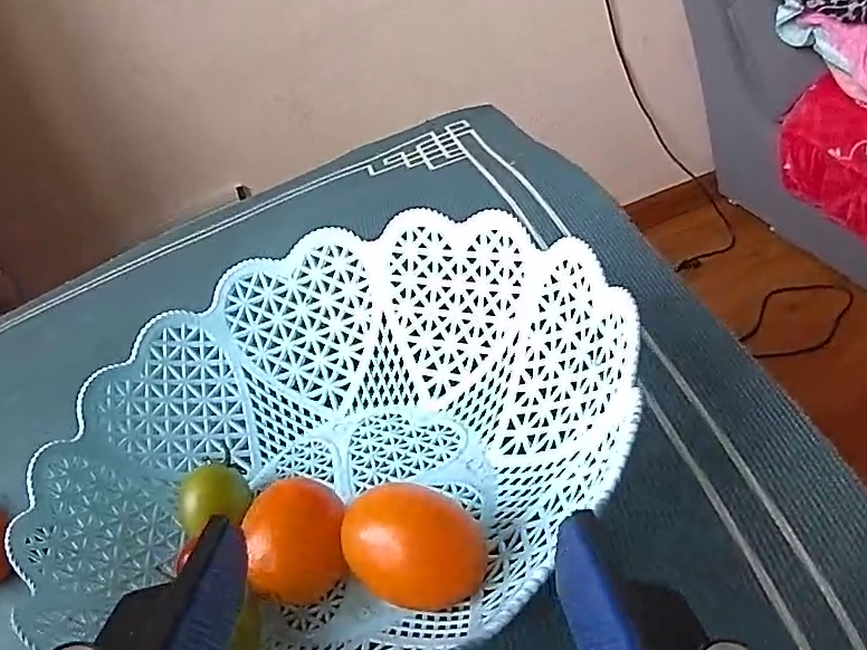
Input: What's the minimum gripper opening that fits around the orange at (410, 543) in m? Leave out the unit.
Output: 0.042
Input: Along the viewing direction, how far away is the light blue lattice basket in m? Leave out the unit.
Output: 0.268
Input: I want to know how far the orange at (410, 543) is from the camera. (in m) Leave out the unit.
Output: 0.180
